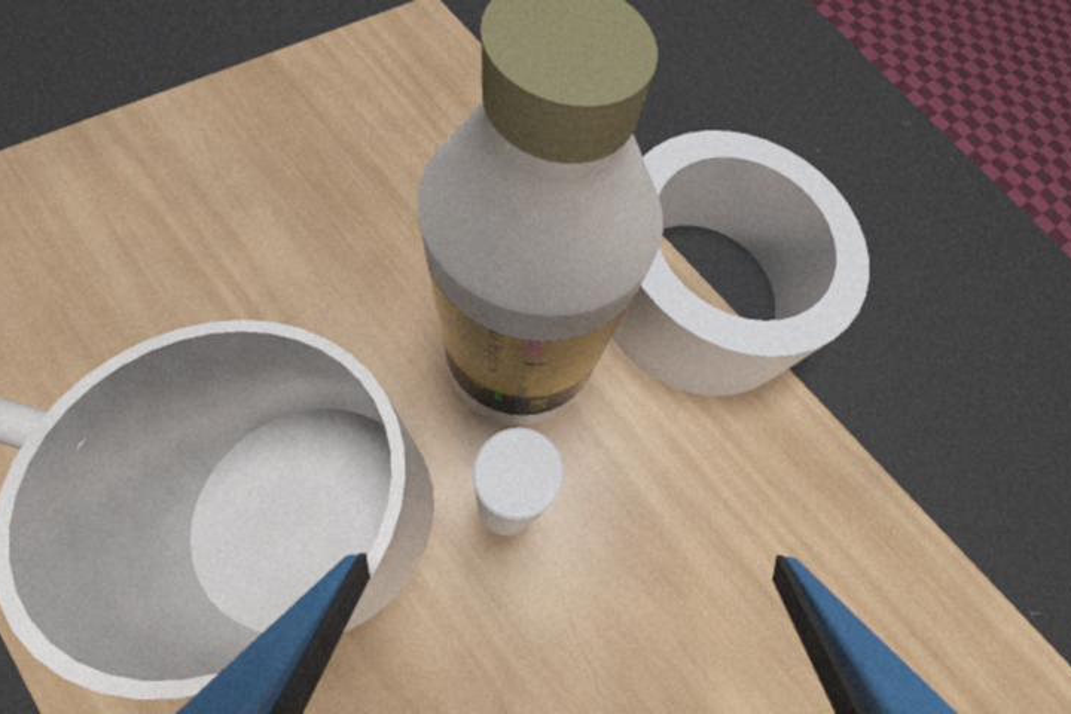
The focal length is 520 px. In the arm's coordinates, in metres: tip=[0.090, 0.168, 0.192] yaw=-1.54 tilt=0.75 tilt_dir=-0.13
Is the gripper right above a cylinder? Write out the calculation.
Cylinder: pixel (516, 479)
Where the gripper would land, going straight down: (534, 564)
Gap right in the picture: about -0.011 m
Gap up in the picture: about 0.018 m
Picture right, in the arm's axes = (cos(yaw), sin(yaw)) = (cos(-1.54), sin(-1.54)) = (0.031, -1.000)
Picture up, in the arm's axes = (-sin(yaw), cos(yaw)) = (1.000, 0.031)
Move = gap right * picture right + gap up * picture up = -0.011 * (0.031, -1.000) + 0.018 * (1.000, 0.031) = (0.018, 0.012) m
Target = tip + move = (0.090, 0.168) + (0.018, 0.012) = (0.108, 0.180) m
Distance to move = sqrt(0.018^2 + 0.012^2) = 0.022 m
Lined up (within 0.02 m)? 0.022 >= 0.02, so no
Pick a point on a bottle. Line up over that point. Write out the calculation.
Bottle: pixel (542, 206)
Where the gripper would land, going straight down: (534, 564)
Gap right in the picture: about -0.012 m
Gap up in the picture: about 0.064 m
Picture right, in the arm's axes = (cos(yaw), sin(yaw)) = (cos(-1.54), sin(-1.54)) = (0.031, -1.000)
Picture up, in the arm's axes = (-sin(yaw), cos(yaw)) = (1.000, 0.031)
Move = gap right * picture right + gap up * picture up = -0.012 * (0.031, -1.000) + 0.064 * (1.000, 0.031) = (0.064, 0.014) m
Target = tip + move = (0.090, 0.168) + (0.064, 0.014) = (0.154, 0.182) m
Distance to move = sqrt(0.064^2 + 0.014^2) = 0.066 m
Lined up to begin with (within 0.02 m)? 0.066 >= 0.02, so no
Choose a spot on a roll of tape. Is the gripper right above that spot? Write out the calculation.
Roll of tape: pixel (777, 234)
Where the gripper would land, going straight down: (534, 564)
Gap right in the picture: about 0.105 m
Gap up in the picture: about 0.143 m
Picture right, in the arm's axes = (cos(yaw), sin(yaw)) = (cos(-1.54), sin(-1.54)) = (0.031, -1.000)
Picture up, in the arm's axes = (-sin(yaw), cos(yaw)) = (1.000, 0.031)
Move = gap right * picture right + gap up * picture up = 0.105 * (0.031, -1.000) + 0.143 * (1.000, 0.031) = (0.146, -0.101) m
Target = tip + move = (0.090, 0.168) + (0.146, -0.101) = (0.236, 0.067) m
Distance to move = sqrt(0.146^2 + (-0.101)^2) = 0.178 m
Lined up (within 0.02 m)? 0.178 >= 0.02, so no
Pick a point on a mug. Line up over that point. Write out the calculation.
Mug: pixel (197, 502)
Where the gripper would land, going straight down: (534, 564)
Gap right in the picture: about -0.117 m
Gap up in the picture: about 0.019 m
Picture right, in the arm's axes = (cos(yaw), sin(yaw)) = (cos(-1.54), sin(-1.54)) = (0.031, -1.000)
Picture up, in the arm's axes = (-sin(yaw), cos(yaw)) = (1.000, 0.031)
Move = gap right * picture right + gap up * picture up = -0.117 * (0.031, -1.000) + 0.019 * (1.000, 0.031) = (0.015, 0.118) m
Target = tip + move = (0.090, 0.168) + (0.015, 0.118) = (0.105, 0.286) m
Distance to move = sqrt(0.015^2 + 0.118^2) = 0.119 m
Lined up to begin with (within 0.02 m)? 0.119 >= 0.02, so no
